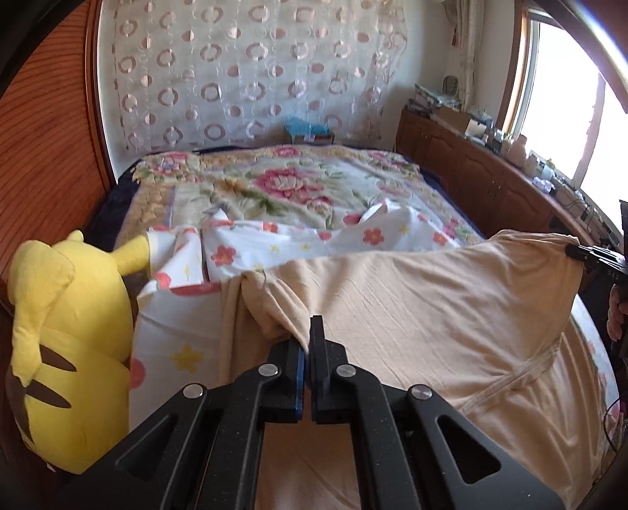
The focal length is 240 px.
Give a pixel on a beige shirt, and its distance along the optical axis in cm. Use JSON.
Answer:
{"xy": [412, 306], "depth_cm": 19.1}

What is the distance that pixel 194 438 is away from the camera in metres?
0.050

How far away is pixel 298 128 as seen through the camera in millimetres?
1553

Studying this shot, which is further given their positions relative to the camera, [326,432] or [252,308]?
[252,308]

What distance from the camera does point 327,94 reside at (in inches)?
59.29

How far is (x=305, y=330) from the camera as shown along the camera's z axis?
0.117 metres

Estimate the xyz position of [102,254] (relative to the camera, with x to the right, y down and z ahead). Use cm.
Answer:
(-34.8, -1.6, 30.0)

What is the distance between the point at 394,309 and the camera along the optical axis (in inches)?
7.35

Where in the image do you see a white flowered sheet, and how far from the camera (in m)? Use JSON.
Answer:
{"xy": [314, 239], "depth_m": 0.637}

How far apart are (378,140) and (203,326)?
2.138m

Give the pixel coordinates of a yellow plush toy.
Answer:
[59, 334]

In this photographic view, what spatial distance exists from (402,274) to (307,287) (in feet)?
0.316

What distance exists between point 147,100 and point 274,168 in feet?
4.173

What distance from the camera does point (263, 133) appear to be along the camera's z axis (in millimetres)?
1623

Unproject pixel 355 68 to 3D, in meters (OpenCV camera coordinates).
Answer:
(0.353, -1.472, 1.369)

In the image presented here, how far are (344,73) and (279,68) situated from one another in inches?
19.41

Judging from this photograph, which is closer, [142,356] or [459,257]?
[142,356]

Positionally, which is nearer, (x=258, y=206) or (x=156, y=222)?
(x=156, y=222)

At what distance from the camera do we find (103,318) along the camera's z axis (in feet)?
0.872

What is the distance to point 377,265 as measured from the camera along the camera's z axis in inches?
8.73
